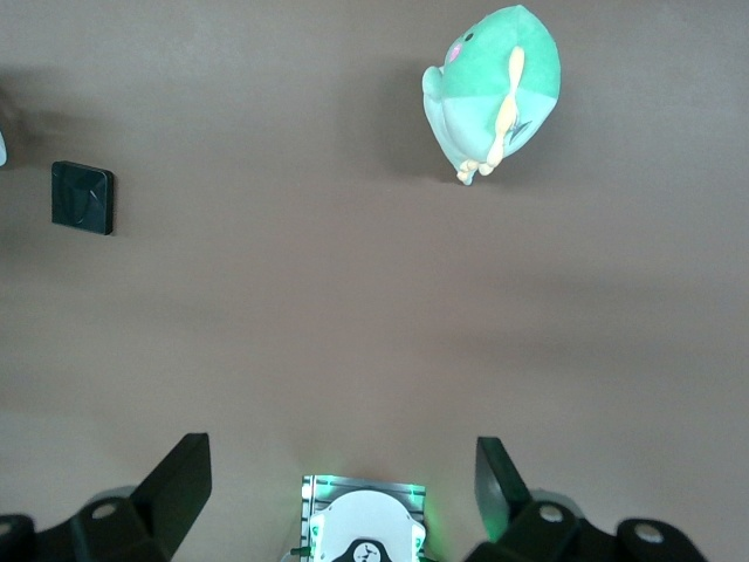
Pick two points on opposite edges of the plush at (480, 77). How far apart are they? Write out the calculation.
Actual size ~ 10.7 cm
Opposite edges: (453, 44), (530, 137)
Size in pixels = sqrt((530 - 453)**2 + (137 - 44)**2) = 121 px
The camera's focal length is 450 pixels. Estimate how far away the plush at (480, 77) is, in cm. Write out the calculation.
Depth = focal length * actual size / size in pixels = 450 * 10.7 / 121 = 39.8 cm
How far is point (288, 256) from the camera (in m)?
0.610
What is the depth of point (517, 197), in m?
0.574
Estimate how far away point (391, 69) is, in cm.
53.6
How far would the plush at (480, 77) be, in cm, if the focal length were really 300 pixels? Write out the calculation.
Depth = focal length * actual size / size in pixels = 300 * 10.7 / 121 = 26.5 cm
